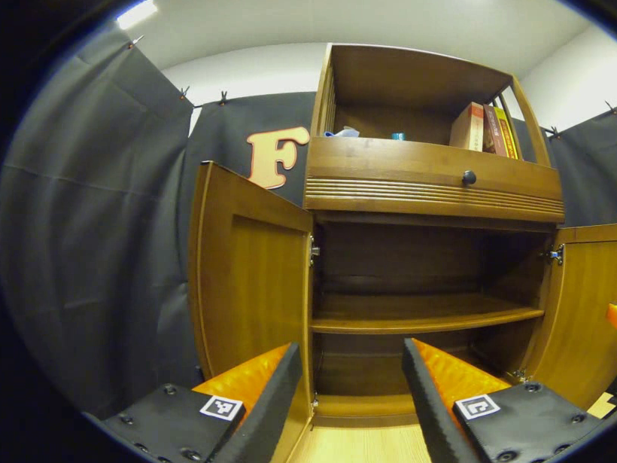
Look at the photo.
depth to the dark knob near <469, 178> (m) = 0.337
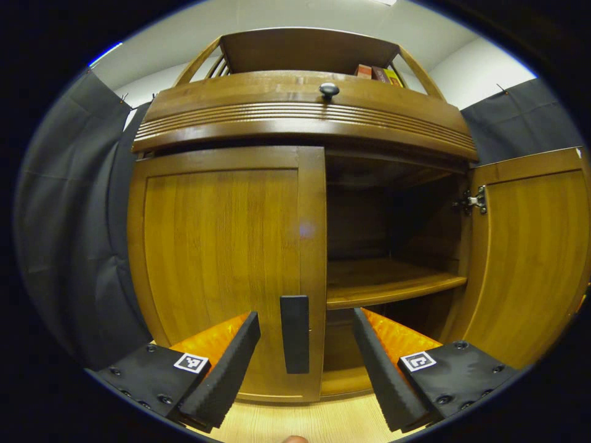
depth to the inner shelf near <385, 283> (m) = 0.282
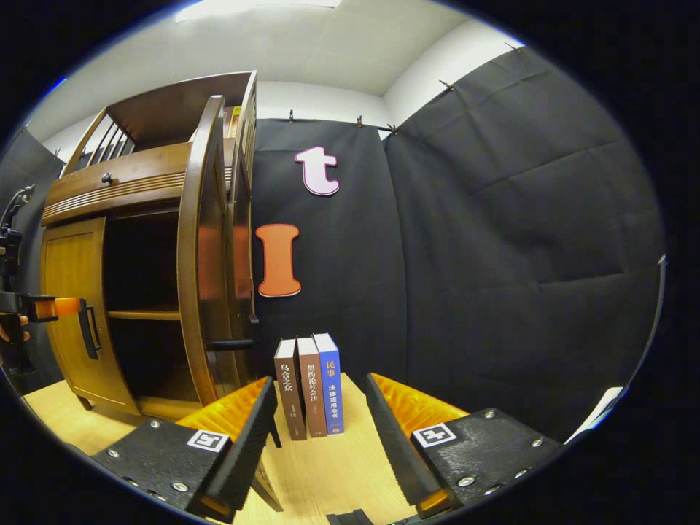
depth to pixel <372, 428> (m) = 0.466
